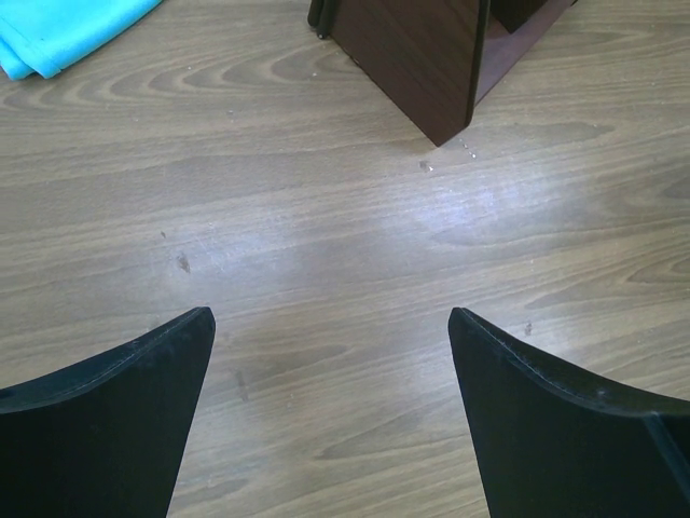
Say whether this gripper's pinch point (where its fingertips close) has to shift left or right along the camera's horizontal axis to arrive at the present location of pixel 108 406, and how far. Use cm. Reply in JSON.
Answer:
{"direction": "left", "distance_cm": 4.3}

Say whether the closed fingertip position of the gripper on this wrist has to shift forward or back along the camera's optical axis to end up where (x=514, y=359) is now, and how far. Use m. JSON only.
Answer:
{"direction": "back", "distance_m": 0.054}

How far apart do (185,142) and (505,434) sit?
0.927ft

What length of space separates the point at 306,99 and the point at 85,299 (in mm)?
211

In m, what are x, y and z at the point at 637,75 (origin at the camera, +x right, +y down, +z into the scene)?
(0.255, -0.167, 0.368)

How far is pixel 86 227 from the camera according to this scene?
0.286m

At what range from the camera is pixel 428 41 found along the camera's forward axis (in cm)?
24.6

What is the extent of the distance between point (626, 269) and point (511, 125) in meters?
0.157

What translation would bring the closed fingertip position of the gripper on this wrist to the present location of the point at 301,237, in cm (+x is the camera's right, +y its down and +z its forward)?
(-2.8, -3.8, 16.1)

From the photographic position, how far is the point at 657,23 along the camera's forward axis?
14.75 inches

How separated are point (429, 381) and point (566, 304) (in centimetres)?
13.2

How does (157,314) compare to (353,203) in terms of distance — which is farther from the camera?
(353,203)

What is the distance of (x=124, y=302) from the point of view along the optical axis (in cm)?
28.8

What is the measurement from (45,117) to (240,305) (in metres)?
0.185

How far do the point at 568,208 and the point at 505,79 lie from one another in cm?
11.9

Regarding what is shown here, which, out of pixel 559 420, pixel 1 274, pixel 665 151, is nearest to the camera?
pixel 559 420

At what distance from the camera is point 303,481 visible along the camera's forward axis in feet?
0.987

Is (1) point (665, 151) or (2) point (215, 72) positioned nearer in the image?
(2) point (215, 72)

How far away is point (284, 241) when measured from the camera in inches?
12.12

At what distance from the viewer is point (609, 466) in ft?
0.197

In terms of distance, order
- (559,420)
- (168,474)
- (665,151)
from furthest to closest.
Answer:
(665,151)
(168,474)
(559,420)

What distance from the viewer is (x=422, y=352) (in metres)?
0.321

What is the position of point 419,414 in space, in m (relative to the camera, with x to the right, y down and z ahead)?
(0.054, 0.114, 0.318)

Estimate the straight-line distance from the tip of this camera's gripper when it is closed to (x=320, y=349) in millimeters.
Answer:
165

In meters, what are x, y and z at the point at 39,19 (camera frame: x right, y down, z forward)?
(-0.201, -0.159, 0.272)

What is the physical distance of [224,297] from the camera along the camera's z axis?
299 millimetres

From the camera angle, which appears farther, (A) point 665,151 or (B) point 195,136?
(A) point 665,151
